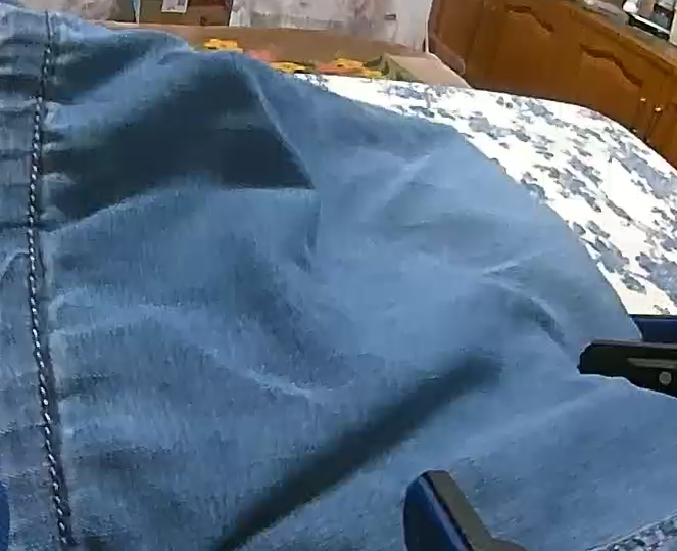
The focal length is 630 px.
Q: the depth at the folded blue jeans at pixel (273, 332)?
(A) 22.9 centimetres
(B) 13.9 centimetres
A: B
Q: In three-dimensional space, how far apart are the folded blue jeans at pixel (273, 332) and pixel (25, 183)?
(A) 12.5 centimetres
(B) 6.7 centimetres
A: B
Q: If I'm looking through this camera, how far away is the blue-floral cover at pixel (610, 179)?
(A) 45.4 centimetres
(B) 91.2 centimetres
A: A
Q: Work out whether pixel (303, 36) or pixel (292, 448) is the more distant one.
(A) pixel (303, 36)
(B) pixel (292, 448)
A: A
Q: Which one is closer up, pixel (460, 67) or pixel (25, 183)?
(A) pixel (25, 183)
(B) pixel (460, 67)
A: A
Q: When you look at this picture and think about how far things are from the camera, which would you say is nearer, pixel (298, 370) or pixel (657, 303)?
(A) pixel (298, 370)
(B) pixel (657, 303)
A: A
